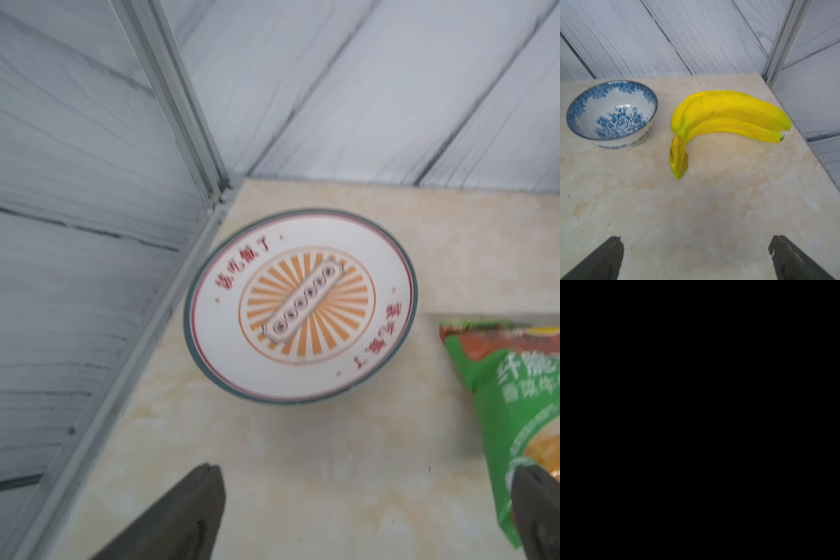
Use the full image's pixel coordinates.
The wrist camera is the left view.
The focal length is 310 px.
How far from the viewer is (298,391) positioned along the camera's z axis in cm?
22.5

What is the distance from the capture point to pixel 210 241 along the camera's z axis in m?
0.381

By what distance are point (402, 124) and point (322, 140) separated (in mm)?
94

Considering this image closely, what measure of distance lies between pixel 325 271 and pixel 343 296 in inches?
1.31

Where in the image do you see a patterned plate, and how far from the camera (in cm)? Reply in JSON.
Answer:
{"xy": [300, 305], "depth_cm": 27.9}

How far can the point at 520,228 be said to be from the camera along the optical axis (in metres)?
0.285

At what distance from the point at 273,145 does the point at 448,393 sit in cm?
32.1

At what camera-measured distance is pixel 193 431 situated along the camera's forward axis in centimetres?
24.1

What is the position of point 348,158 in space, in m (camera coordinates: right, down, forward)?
(0.087, -0.140, 0.384)

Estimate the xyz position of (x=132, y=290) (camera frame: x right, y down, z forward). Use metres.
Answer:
(-0.149, 0.012, 0.378)

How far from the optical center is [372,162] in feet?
1.244

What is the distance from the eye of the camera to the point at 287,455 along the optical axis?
214mm

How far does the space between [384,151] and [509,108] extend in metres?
0.138

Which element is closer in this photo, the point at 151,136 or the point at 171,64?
the point at 171,64

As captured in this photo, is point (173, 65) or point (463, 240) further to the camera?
point (173, 65)

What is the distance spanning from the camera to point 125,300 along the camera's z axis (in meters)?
0.370

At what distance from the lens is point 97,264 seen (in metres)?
0.351

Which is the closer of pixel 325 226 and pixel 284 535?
pixel 284 535
